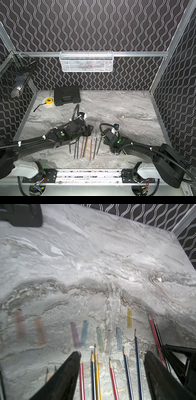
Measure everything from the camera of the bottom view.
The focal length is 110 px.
<question>Could you estimate how far the yellow cover at pixel x=129, y=318 is from the camera?
1: 173mm 2: 288mm 3: 104mm</question>
<answer>2: 288mm</answer>
<question>Relative to my fingertips, how far to the side is the yellow cover at pixel x=129, y=318?
1: 44mm right 2: 44mm left</question>
<answer>1: 44mm right</answer>
